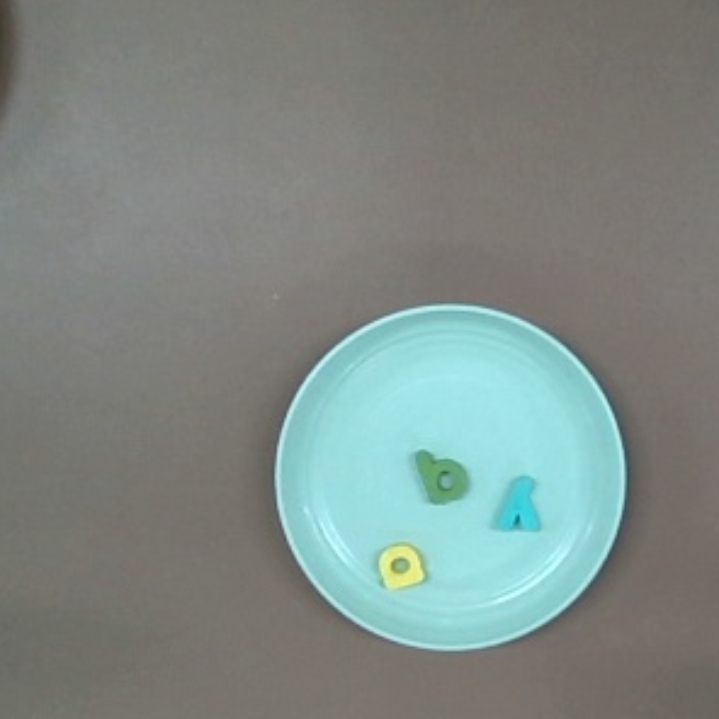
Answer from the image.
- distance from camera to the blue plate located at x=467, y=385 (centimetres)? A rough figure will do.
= 55
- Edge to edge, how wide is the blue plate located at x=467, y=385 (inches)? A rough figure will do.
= 8
